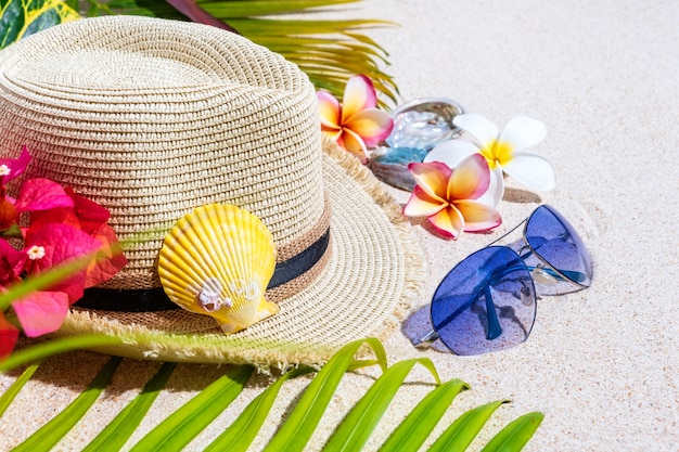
<question>Which of the white frangipani flower at (x=500, y=153) or the blue sunglasses at (x=507, y=285) is the shorter distance from the camera? Answer in a sentence.</question>
<answer>The blue sunglasses are closest.</answer>
<question>From this photo, how wide is the white frangipani flower at (x=500, y=153)? [cm] Tell me briefly.</question>
<answer>Around 7.9 centimetres across.</answer>
<question>Please work out how wide the yellow scallop shell at (x=219, y=266) is. [cm] Answer in a sentence.</question>
<answer>I'd say 6.5 centimetres.</answer>
